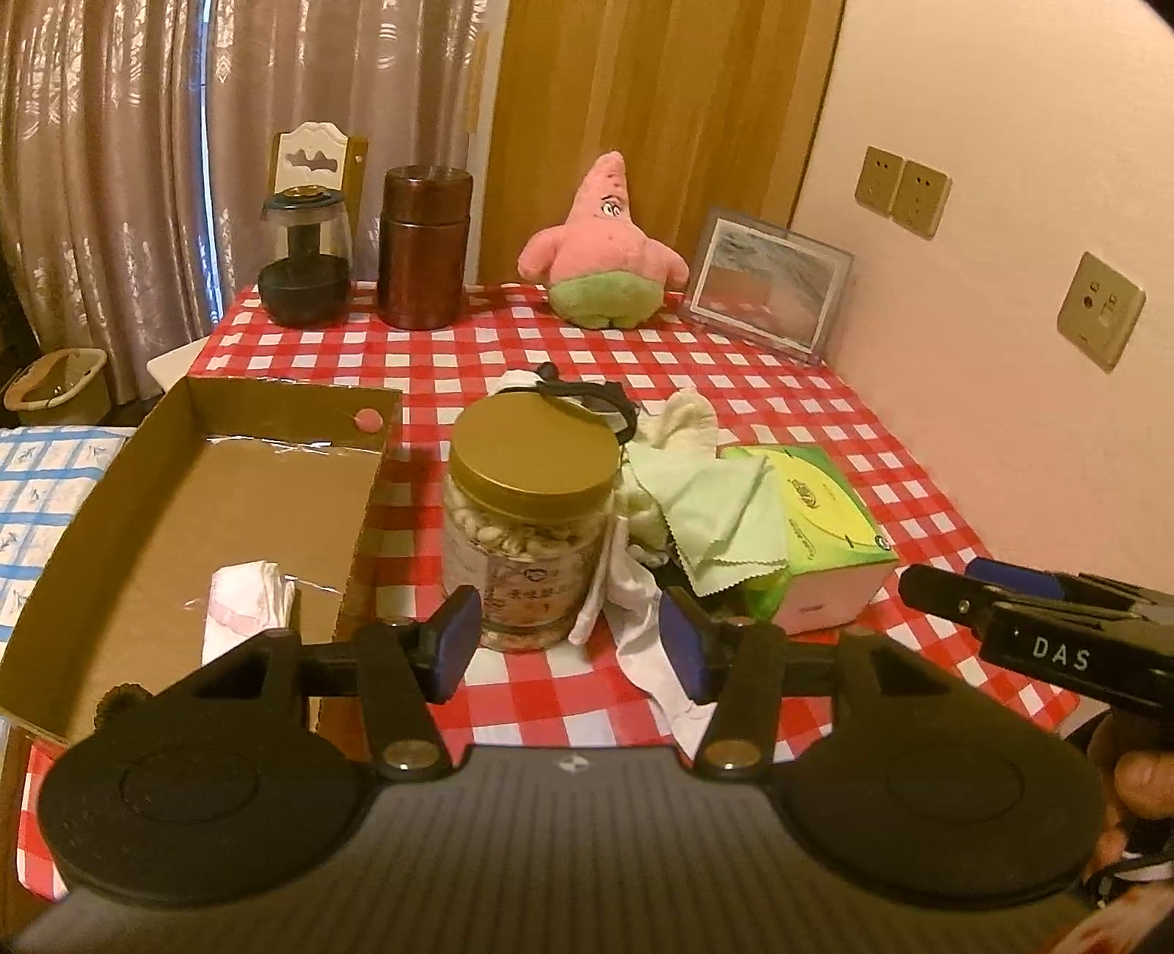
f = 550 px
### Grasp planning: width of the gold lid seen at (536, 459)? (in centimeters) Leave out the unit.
8.8

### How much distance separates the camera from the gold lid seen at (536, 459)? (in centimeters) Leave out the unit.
28.1

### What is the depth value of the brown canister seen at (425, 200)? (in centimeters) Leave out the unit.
55.8

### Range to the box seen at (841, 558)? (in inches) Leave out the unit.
12.6

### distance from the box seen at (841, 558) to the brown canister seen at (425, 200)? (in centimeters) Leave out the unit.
55.0

